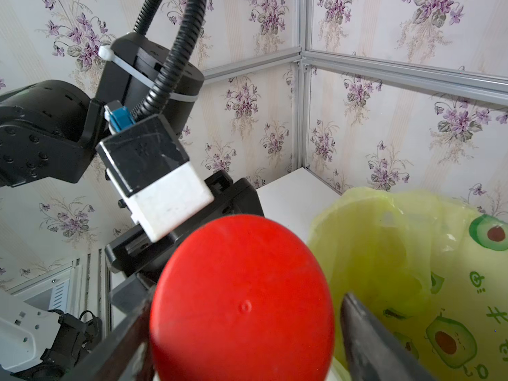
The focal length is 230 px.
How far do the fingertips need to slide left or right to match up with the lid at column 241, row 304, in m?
From here, 0.003 m left.

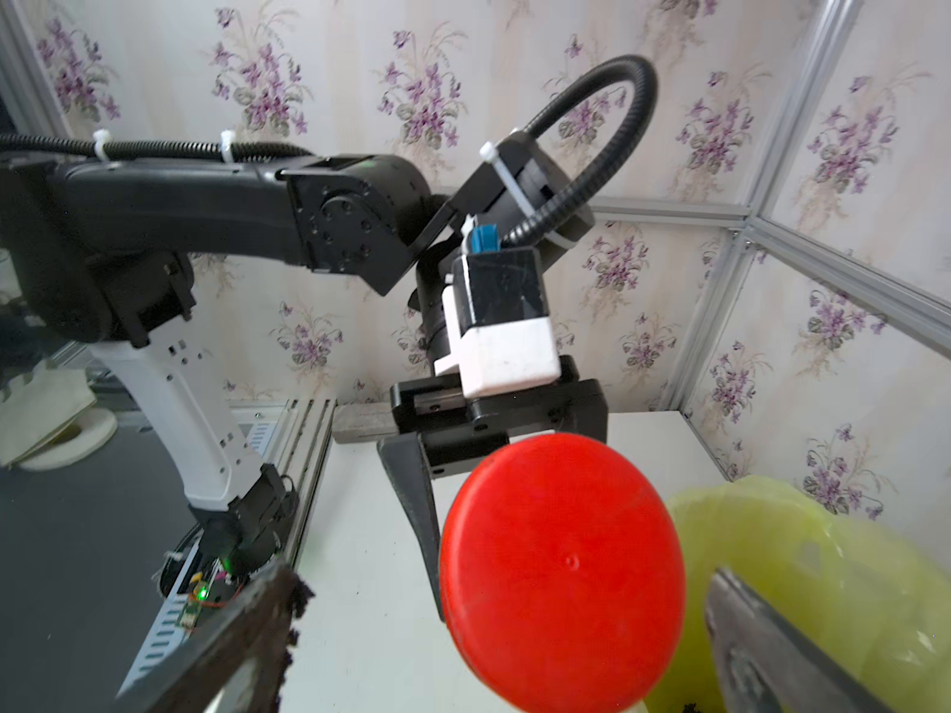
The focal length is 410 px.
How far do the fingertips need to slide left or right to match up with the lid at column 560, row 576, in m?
From here, 0.017 m right.

